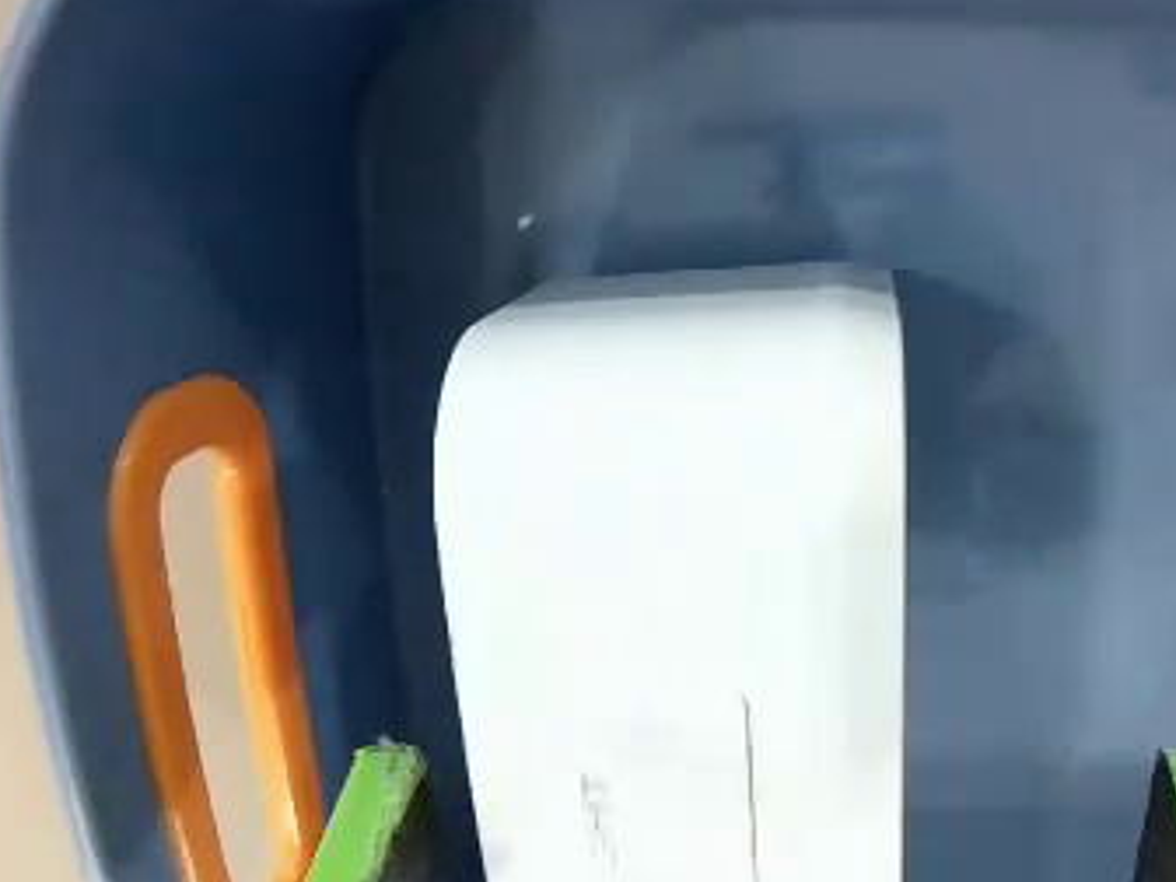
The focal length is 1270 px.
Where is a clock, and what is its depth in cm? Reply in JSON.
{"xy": [677, 719], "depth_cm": 12.8}
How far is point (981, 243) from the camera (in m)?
0.19
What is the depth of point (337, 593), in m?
0.18
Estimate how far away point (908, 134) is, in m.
0.18
